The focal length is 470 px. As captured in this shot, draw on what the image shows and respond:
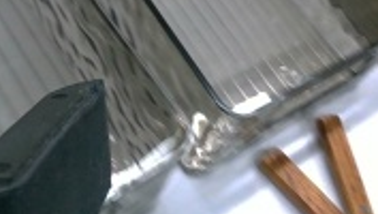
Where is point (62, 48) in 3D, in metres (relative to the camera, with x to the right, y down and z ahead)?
(-0.072, -0.034, 0.276)

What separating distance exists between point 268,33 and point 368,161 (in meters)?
0.111

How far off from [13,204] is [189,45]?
0.243 m

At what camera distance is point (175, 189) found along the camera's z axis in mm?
257

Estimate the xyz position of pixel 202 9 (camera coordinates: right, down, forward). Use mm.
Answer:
(9, -68, 321)

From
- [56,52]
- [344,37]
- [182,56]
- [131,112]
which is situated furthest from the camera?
[344,37]

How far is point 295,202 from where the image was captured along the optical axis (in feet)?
0.850

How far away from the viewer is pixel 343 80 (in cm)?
28.0

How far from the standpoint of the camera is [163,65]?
22.8cm

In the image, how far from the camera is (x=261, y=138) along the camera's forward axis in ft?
0.902

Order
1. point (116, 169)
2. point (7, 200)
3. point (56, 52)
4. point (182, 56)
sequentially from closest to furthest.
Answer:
point (7, 200) → point (182, 56) → point (116, 169) → point (56, 52)

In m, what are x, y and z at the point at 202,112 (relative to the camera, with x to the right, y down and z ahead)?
(0.006, 0.002, 0.214)

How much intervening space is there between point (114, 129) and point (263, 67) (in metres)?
0.109

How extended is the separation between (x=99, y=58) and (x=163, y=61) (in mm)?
32

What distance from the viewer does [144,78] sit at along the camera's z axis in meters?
0.201

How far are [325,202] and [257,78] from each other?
9.2 centimetres

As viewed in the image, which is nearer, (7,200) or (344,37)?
(7,200)

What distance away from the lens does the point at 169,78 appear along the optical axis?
0.748 feet

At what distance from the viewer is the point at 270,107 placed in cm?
21.1

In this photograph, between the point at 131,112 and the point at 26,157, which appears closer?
the point at 26,157

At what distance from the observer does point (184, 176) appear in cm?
26.2

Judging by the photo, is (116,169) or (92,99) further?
(116,169)

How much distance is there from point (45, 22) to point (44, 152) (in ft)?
0.729
